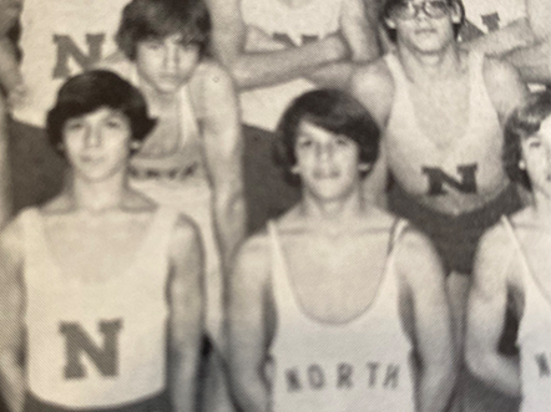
<question>Need depth of the boy wearing eyeglasses at (438, 126) from the camera. Answer in feet. Reply in plain English.</question>
<answer>Its depth is about 7.5 ft.</answer>
<question>How long is the black eyeglasses at (425, 6) in reality (feet)? Reply in plain English.</question>
<answer>Around 0.5 ft long.</answer>
<question>Along the viewing direction, how far away is the boy in white singlet at (215, 206) (feet)? Reply in plain English.</question>
<answer>It's about 7.3 ft away.</answer>
